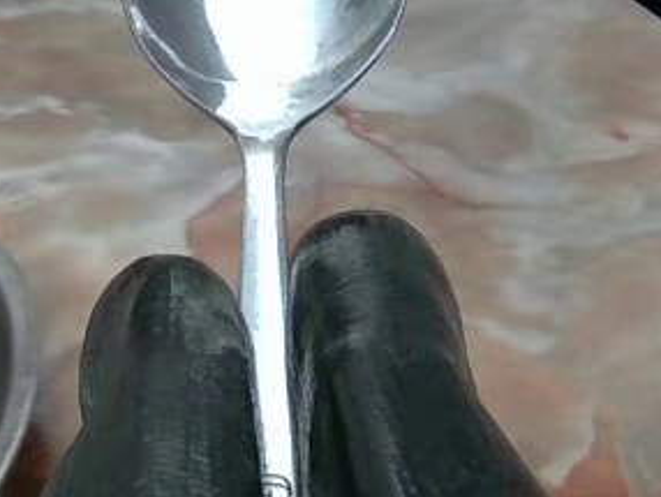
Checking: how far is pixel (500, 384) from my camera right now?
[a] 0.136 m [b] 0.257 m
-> [b]
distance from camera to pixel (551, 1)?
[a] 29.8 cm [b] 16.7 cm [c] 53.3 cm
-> [c]
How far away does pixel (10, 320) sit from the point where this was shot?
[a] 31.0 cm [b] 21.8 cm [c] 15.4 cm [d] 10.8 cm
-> [b]
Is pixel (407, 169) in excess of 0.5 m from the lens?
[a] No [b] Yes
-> [a]
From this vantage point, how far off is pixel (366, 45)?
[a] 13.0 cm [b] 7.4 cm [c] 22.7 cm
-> [a]
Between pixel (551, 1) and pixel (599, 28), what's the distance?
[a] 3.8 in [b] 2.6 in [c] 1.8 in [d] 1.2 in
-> [c]
